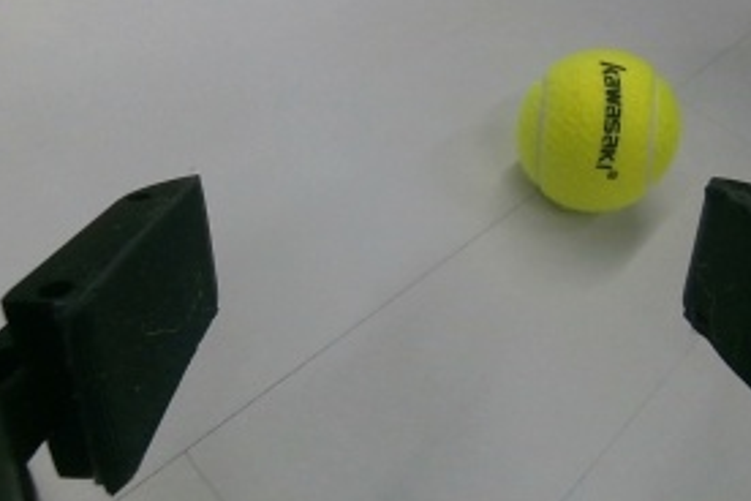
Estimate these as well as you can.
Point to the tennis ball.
<597, 129>
